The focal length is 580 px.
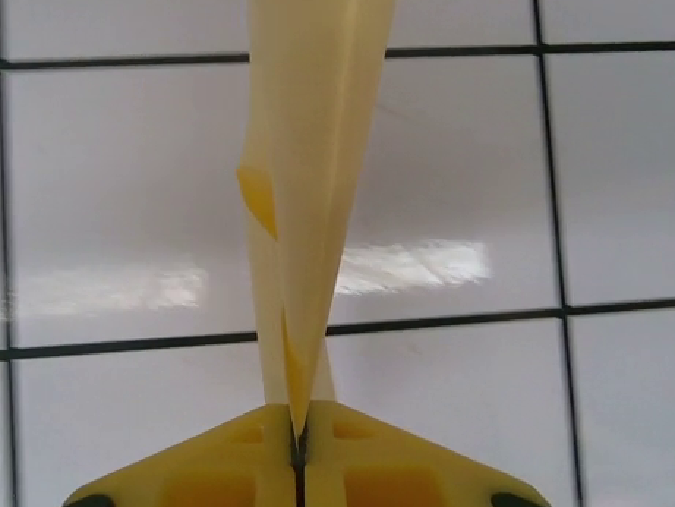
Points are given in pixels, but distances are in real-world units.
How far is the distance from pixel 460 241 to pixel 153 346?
11.7 cm

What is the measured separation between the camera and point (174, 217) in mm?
200

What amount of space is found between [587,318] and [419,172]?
85 mm

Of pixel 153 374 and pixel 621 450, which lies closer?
pixel 153 374

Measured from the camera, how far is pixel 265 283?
0.673 feet

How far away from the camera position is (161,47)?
0.199 meters

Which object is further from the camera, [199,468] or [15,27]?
[15,27]

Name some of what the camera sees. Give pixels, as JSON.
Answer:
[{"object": "sheet", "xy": [324, 84]}]

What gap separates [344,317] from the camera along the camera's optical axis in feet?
0.691

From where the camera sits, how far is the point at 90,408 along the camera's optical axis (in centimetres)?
19.4

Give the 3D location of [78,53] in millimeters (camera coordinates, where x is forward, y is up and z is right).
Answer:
(194, 71, -92)

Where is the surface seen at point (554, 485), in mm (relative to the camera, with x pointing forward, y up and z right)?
(224, -85, 79)

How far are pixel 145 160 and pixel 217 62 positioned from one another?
1.73 inches

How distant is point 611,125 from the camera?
0.755 ft

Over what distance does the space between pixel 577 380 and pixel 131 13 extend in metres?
0.213

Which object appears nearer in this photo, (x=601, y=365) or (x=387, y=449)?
(x=387, y=449)

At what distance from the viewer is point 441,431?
21.7 cm

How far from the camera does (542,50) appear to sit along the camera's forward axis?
0.740ft
